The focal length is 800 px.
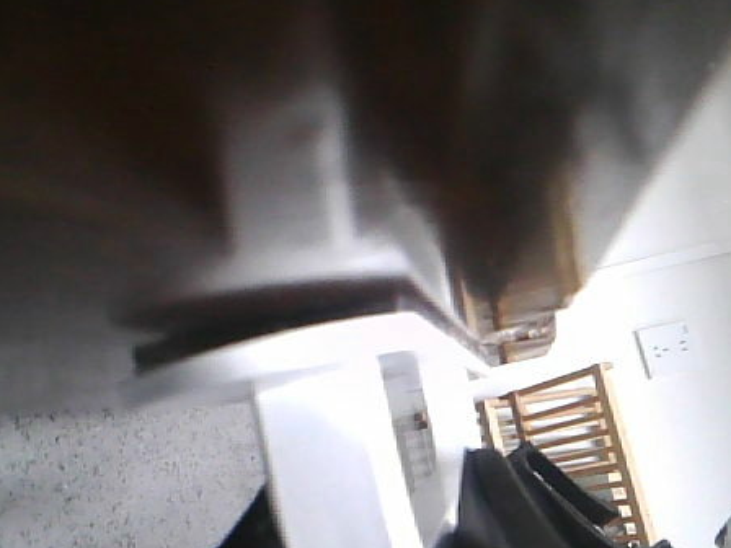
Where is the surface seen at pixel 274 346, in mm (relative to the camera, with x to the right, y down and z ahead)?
(-9, 7, 76)

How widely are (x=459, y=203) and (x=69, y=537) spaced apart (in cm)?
28.9

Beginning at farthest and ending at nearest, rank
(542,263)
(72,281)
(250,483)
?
(250,483) > (542,263) > (72,281)

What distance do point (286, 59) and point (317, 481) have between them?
0.042 metres

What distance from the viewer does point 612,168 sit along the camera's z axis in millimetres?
76

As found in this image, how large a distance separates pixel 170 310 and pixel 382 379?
2.2 centimetres

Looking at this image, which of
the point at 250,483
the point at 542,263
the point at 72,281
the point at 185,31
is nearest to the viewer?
the point at 185,31

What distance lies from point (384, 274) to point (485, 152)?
0.069 ft

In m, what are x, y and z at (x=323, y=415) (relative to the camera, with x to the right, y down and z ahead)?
(-0.004, 0.013, 0.076)

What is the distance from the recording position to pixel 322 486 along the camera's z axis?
7.5 centimetres

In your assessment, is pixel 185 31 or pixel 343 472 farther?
pixel 343 472

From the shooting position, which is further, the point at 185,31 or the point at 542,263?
the point at 542,263

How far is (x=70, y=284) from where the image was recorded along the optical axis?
0.069 metres

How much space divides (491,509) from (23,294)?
51 mm

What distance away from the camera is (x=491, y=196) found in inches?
2.88

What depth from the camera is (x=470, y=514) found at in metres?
0.089

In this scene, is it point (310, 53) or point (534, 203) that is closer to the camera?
point (310, 53)

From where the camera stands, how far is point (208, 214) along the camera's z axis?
0.062 metres

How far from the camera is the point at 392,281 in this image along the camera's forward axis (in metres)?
0.084

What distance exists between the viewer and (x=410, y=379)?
0.102 metres

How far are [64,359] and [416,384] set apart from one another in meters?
0.043

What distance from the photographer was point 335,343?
0.077 m

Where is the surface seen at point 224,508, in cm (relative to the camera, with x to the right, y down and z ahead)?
(-7.9, 13.1, 45.2)
